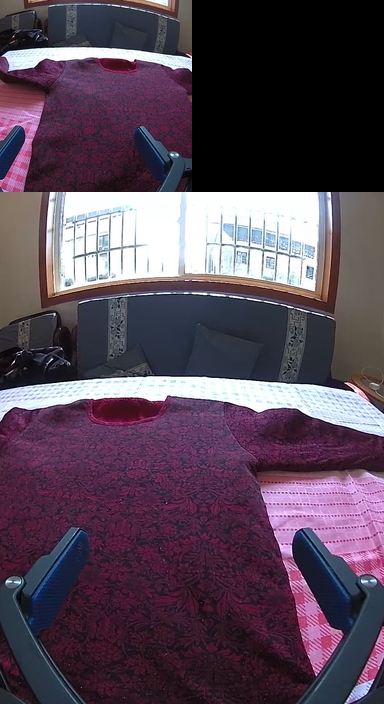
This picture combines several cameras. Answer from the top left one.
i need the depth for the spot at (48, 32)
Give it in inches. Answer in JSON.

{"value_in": 49.6}

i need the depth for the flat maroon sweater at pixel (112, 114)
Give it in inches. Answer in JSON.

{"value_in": 10.9}

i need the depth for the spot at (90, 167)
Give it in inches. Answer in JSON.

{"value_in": 7.2}

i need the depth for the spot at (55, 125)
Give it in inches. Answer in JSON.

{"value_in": 9.7}

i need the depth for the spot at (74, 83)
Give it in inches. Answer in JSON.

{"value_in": 14.1}

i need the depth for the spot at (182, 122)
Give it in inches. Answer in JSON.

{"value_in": 10.3}

